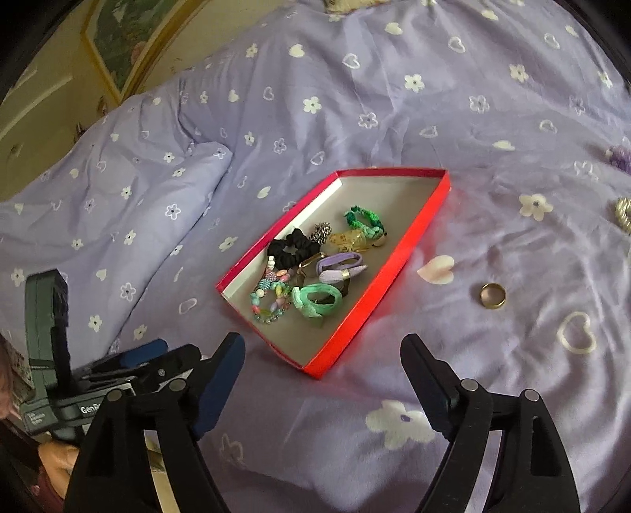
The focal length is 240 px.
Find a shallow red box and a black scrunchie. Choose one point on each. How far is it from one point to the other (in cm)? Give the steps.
Shallow red box: pixel (406, 196), depth ≈ 30.1 cm
Black scrunchie: pixel (307, 248), depth ≈ 30.0 cm
Offset across the image ≈ 14.9 cm
Depth offset = 30.1 - 30.0 = 0.1 cm
Straight-line distance = sqrt(offset across the image^2 + depth offset^2) = sqrt(14.9^2 + 0.1^2) = 14.9 cm
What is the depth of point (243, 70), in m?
0.46
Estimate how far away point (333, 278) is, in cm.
22.9
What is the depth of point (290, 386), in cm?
17.0
